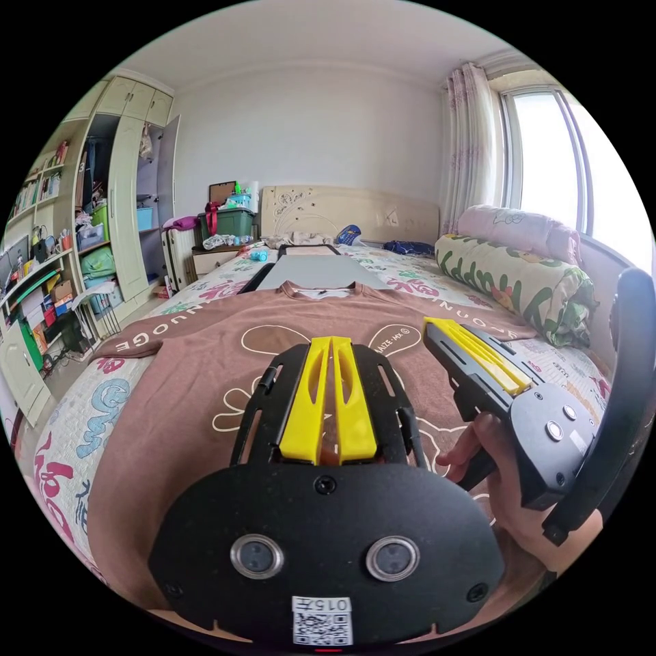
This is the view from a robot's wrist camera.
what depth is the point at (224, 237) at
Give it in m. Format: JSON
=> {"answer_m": 1.690}
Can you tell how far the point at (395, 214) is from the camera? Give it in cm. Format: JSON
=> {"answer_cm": 209.9}
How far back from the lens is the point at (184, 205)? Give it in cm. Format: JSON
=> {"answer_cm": 178.1}
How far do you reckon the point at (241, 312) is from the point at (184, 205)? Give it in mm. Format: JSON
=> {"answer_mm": 2742}
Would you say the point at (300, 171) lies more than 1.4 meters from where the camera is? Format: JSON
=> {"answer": true}
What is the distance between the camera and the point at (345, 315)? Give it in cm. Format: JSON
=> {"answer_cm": 49.9}
